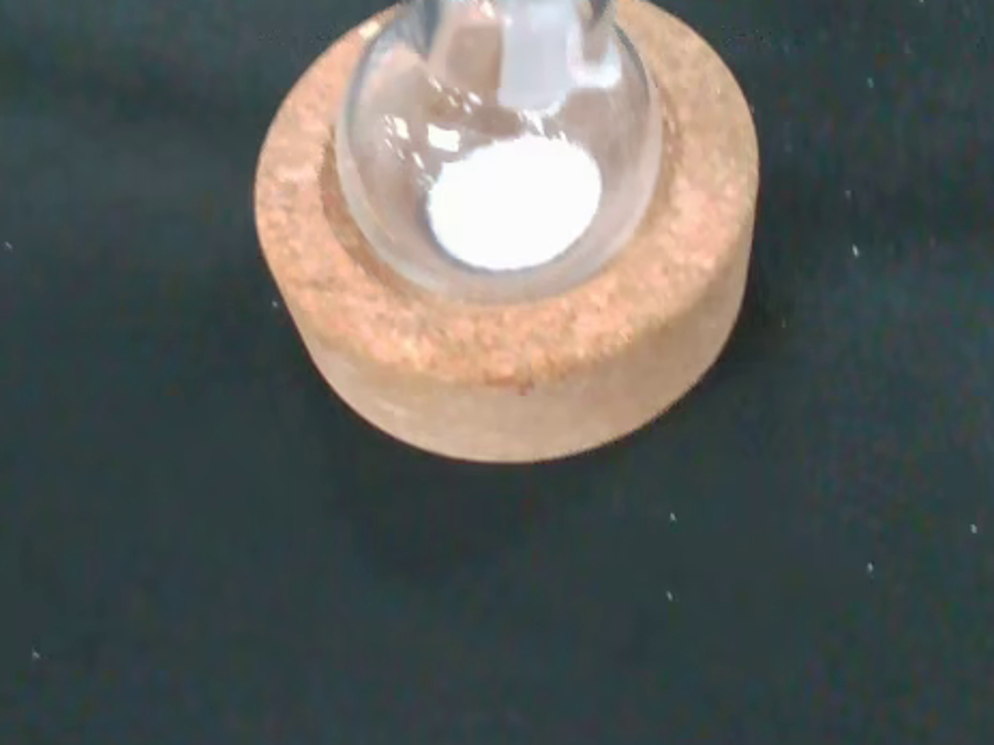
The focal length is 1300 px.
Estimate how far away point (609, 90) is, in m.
0.190
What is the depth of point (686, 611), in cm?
19.5
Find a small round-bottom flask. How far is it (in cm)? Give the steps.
Position in the image: (495, 148)
Endpoints: (354, 75), (645, 75)
Apparent size = 645 − 354 = 291 px
Actual size ≈ 4.3 cm
Distance = focal length × actual size ÷ apparent size = 1300 × 4.3 ÷ 291 = 19.2 cm
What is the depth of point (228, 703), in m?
0.199
